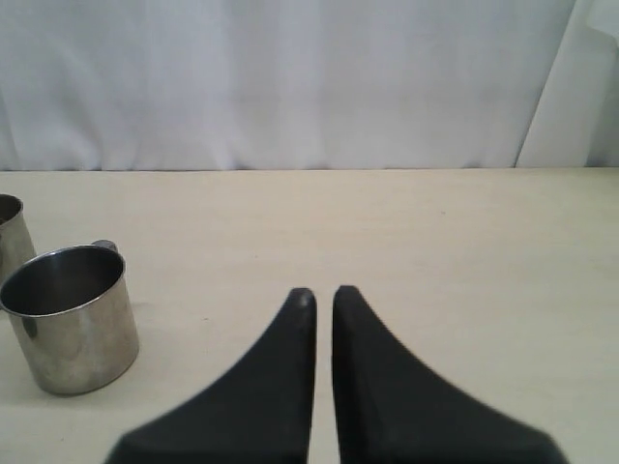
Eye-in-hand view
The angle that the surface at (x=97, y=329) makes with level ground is 87°.
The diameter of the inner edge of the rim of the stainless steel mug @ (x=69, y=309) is 78mm.
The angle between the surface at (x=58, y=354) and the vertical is 4°.
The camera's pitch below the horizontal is 31°.
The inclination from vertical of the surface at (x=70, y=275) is 7°.
